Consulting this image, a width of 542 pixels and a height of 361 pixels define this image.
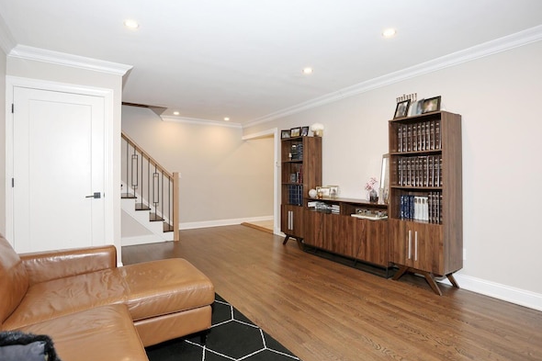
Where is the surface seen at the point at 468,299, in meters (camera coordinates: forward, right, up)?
(3.02, 1.97, -1.19)

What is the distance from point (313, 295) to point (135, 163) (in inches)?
194

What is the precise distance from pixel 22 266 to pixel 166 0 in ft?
7.21

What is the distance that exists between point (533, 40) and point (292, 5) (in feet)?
7.56

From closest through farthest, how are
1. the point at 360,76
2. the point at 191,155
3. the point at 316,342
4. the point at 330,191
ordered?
1. the point at 316,342
2. the point at 360,76
3. the point at 330,191
4. the point at 191,155

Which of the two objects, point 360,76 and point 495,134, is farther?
point 360,76

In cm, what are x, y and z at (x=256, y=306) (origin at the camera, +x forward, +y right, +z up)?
(286, -13, -119)

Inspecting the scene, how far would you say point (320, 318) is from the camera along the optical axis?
8.60 feet

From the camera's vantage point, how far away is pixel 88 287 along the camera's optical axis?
2.08m

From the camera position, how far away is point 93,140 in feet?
11.9

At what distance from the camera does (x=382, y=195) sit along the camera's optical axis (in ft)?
13.1

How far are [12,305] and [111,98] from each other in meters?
2.66

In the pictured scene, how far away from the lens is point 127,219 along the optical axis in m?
5.51

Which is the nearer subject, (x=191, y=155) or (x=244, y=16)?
(x=244, y=16)

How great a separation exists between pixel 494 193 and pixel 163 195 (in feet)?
19.4

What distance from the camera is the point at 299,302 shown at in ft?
9.63

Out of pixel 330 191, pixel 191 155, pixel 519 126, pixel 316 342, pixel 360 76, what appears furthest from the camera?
pixel 191 155

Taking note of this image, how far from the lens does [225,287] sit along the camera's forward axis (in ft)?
11.0

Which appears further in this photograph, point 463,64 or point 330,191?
point 330,191

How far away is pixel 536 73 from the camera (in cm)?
281

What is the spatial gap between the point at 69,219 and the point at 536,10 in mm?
4963

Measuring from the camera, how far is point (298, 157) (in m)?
5.37

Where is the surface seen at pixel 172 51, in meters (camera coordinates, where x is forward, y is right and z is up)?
(3.26, -1.07, 1.39)
